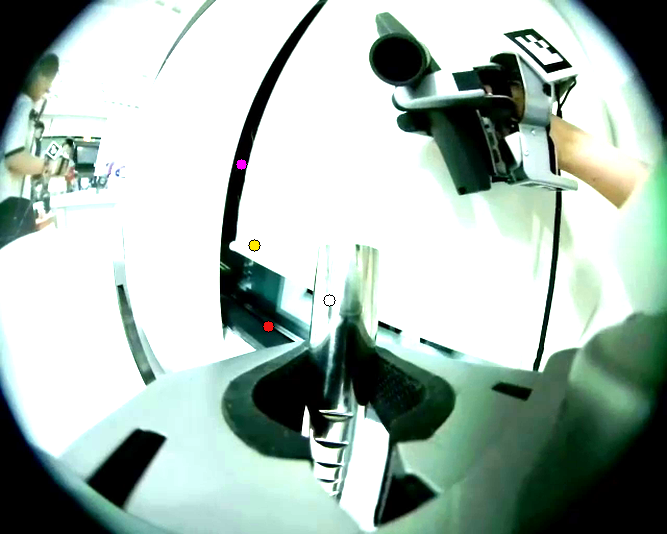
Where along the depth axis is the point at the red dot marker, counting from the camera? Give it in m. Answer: The depth is 0.478 metres.
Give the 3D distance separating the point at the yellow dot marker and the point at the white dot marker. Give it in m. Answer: It's about 0.298 metres.
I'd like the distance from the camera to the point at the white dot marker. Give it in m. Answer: Roughly 0.063 metres.
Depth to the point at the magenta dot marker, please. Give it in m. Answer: Depth: 0.290 metres.
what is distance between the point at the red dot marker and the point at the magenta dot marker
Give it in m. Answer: Roughly 0.473 metres.
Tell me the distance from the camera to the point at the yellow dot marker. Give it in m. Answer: Estimated at 0.305 metres.
